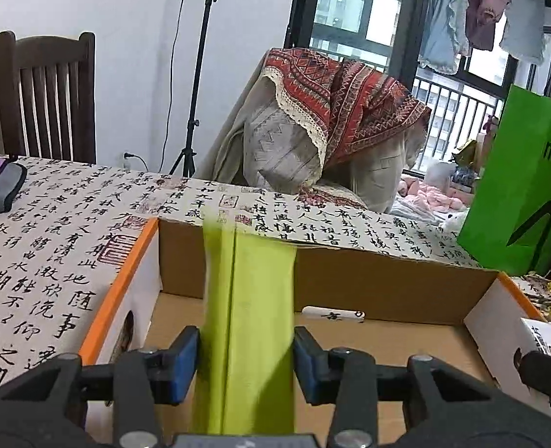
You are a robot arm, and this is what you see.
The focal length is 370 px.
more remote of the spot at pixel (306, 11) and the green snack pack at (250, 325): spot at pixel (306, 11)
closer to camera (the open cardboard box at (392, 283) vs the spot at pixel (323, 383)): spot at pixel (323, 383)
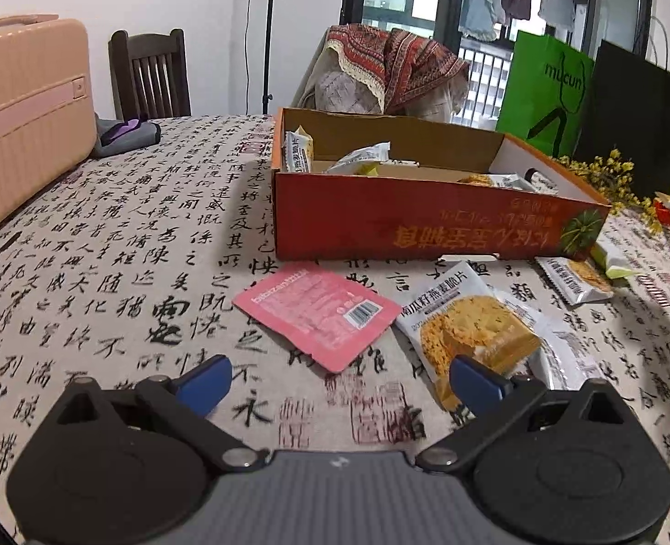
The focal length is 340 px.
more remote of the orange cardboard box at (436, 218) and the spot at pixel (532, 412): orange cardboard box at (436, 218)
closer to camera (the white oat-crisp packet at (470, 330) vs the pink packet at (317, 314)): white oat-crisp packet
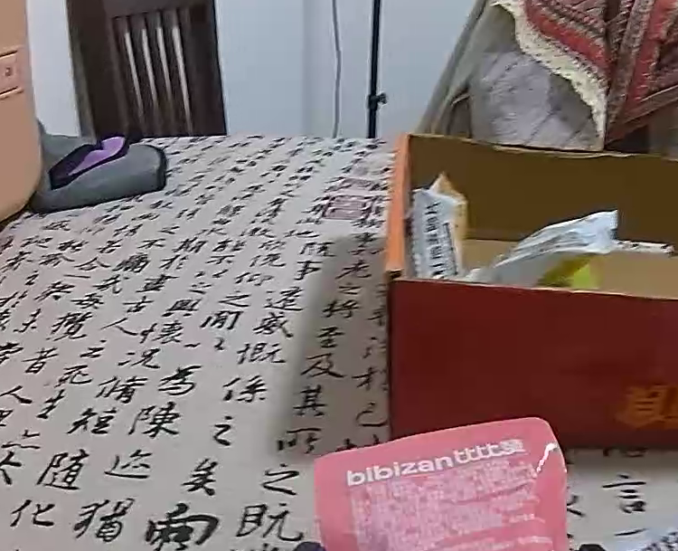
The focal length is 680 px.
more remote of the wooden chair at (147, 53) and the spot at pixel (488, 18): spot at pixel (488, 18)
closer to camera (the spot at pixel (135, 100) vs the spot at pixel (80, 351)): spot at pixel (80, 351)
